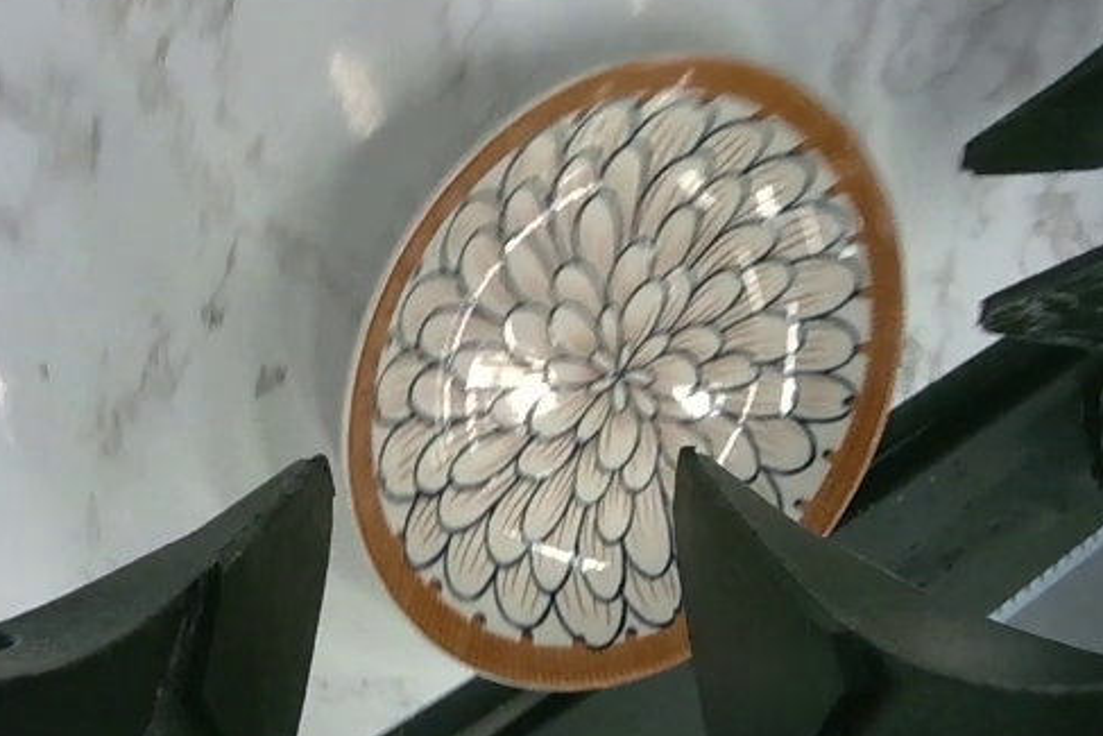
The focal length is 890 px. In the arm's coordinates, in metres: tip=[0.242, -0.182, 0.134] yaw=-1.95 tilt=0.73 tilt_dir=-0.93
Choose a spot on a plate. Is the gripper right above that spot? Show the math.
Plate: at (621, 368)
Spot straight below the gripper: (321, 326)
Gap right in the image ≈ 0.104 m
Gap up in the image ≈ -0.025 m
Image right, in the arm's axes = (cos(yaw), sin(yaw)) = (cos(-1.95), sin(-1.95)) = (-0.370, -0.929)
Image up, in the arm's axes = (-sin(yaw), cos(yaw)) = (0.929, -0.370)
Move = gap right × image right + gap up × image up = 0.104 × (-0.370, -0.929) + (-0.025) × (0.929, -0.370) = (-0.062, -0.087) m
New position = tip + move = (0.242, -0.182) + (-0.062, -0.087) = (0.180, -0.269) m
Length of the move = √((-0.062)² + (-0.087)²) = 0.107 m
Lined up (within 0.02 m)? 0.107 ≥ 0.02, so no
